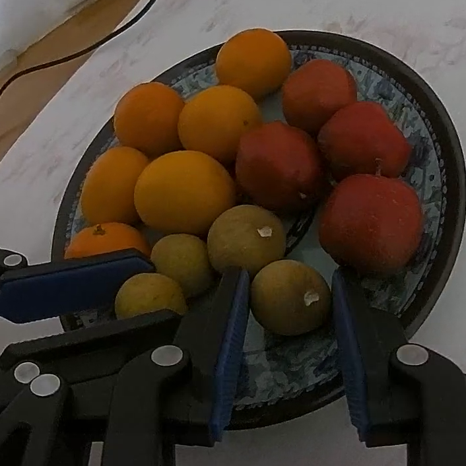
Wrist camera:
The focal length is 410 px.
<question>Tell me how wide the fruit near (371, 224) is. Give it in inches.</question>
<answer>1.2 in or so.</answer>
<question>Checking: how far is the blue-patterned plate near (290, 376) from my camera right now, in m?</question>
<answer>Depth: 0.114 m.</answer>
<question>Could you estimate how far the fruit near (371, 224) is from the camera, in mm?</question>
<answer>It's about 113 mm away.</answer>
